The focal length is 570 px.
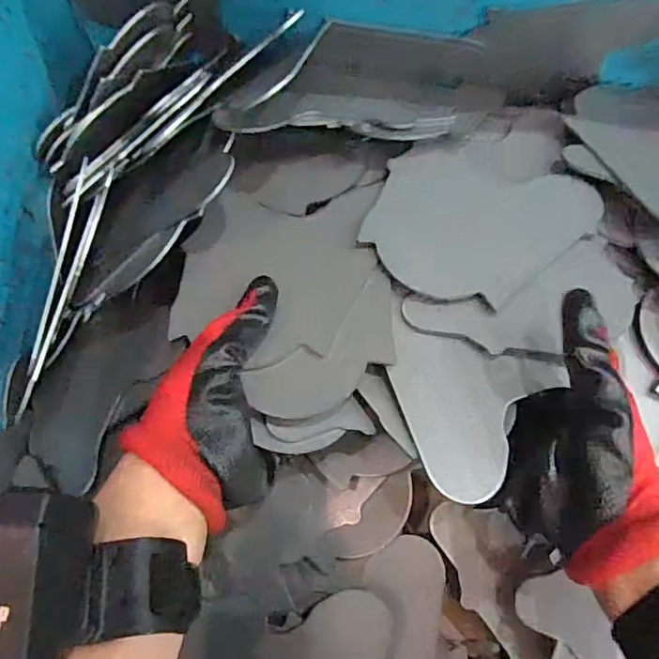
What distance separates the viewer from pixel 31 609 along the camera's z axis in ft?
0.597

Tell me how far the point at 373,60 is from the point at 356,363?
25.8cm

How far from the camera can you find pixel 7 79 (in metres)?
0.357

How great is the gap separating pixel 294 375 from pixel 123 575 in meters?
0.131

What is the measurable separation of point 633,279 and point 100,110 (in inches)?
14.62

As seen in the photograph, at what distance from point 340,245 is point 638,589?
237 mm

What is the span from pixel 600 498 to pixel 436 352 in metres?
0.110

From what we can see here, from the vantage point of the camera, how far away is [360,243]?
1.153 ft

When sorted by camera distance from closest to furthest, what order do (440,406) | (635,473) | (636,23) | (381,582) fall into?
(635,473), (440,406), (381,582), (636,23)

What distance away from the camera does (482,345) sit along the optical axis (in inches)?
12.87

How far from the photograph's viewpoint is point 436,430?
30.9 cm

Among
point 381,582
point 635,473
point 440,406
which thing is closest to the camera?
point 635,473

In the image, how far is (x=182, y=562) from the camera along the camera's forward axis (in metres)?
0.242

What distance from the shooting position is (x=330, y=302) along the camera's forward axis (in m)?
0.336

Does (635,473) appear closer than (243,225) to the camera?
Yes

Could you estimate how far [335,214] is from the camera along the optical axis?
14.52 inches

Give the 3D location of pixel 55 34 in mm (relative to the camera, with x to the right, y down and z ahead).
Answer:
(-191, -206, 397)

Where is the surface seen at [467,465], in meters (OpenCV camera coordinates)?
(0.073, 0.072, 0.302)

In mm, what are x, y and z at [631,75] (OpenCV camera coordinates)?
(226, -190, 425)

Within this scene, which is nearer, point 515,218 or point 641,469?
point 641,469

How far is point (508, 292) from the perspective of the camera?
342mm

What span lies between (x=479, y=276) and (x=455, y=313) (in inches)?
1.18

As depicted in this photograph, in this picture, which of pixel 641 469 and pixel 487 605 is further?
pixel 487 605
